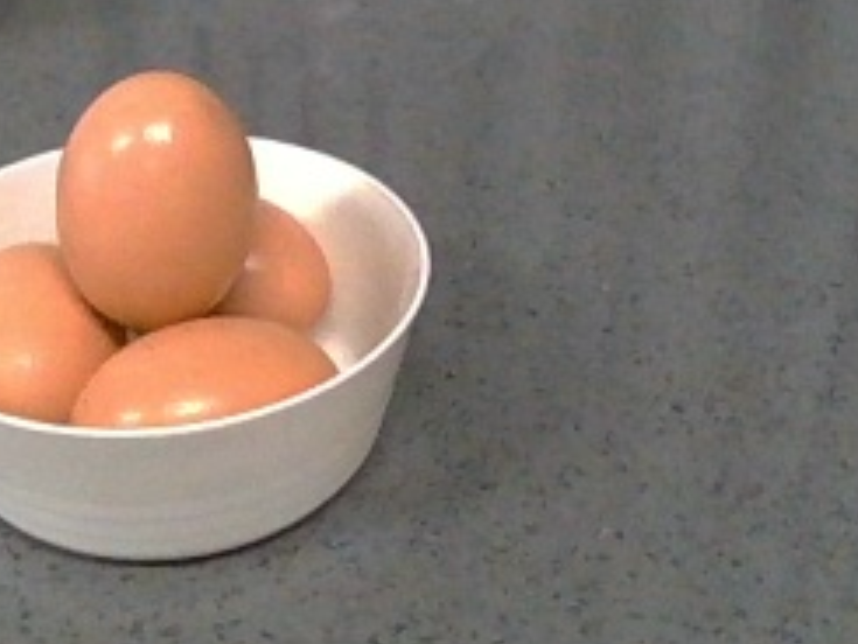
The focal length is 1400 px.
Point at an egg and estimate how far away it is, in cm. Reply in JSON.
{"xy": [152, 173], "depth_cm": 28.1}
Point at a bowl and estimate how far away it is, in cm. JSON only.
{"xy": [138, 495], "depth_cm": 26.7}
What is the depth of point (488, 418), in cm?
32.9
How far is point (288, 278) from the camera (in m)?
0.324
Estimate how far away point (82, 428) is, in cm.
27.3
